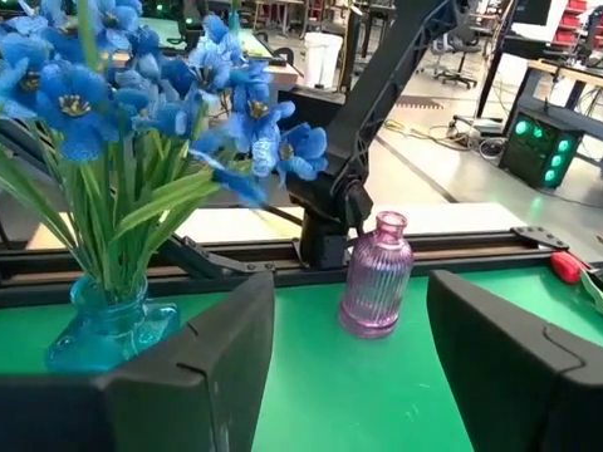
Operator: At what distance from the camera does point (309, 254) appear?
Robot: 48.5 centimeters.
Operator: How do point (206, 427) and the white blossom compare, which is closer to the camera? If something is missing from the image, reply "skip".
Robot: skip
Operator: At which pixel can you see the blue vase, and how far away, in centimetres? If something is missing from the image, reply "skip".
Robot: (109, 329), 25.3 centimeters
